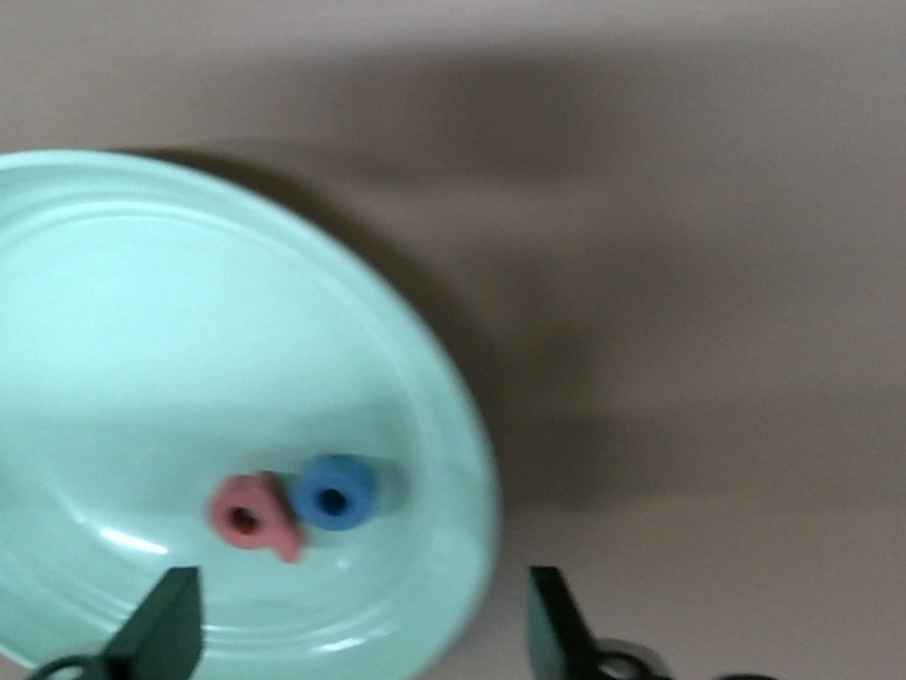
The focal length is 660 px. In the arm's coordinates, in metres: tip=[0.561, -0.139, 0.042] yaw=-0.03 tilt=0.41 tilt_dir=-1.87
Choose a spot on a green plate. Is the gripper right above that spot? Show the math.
Green plate: at (101, 334)
Spot straight below the gripper: (386, 487)
Offset right in the image ≈ -0.082 m
Offset up in the image ≈ 0.047 m
Image right, in the arm's axes = (cos(yaw), sin(yaw)) = (cos(-0.03), sin(-0.03)) = (1.000, -0.030)
Image up, in the arm's axes = (-sin(yaw), cos(yaw)) = (0.030, 1.000)
Move = offset right × image right + offset up × image up = -0.082 × (1.000, -0.030) + 0.047 × (0.030, 1.000) = (-0.081, 0.049) m
Goal = tip + move = (0.561, -0.139) + (-0.081, 0.049) = (0.480, -0.090) m
Length of the move = √((-0.081)² + 0.049²) = 0.095 m
Lined up (within 0.02 m)? 0.095 ≥ 0.02, so no
